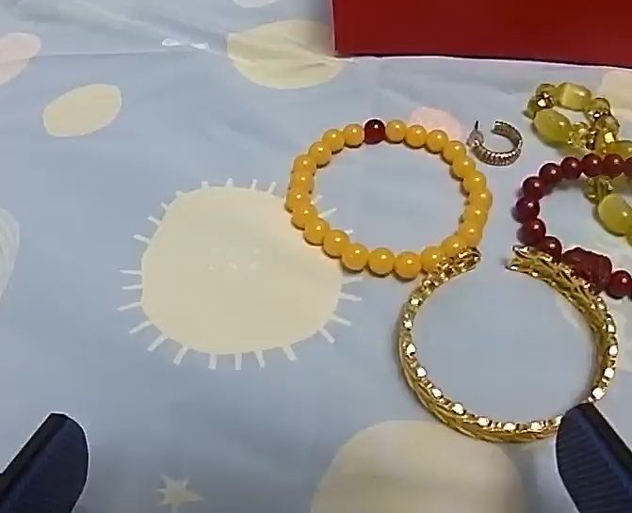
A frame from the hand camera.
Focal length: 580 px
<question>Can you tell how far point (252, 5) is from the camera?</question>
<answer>25.2 cm</answer>
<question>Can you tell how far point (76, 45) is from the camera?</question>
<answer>24.4 cm</answer>
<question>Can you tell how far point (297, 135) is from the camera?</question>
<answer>19.7 cm</answer>
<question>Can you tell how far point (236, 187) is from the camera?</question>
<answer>18.4 cm</answer>
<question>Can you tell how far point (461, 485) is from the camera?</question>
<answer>12.6 cm</answer>
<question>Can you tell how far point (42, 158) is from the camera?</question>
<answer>19.9 cm</answer>
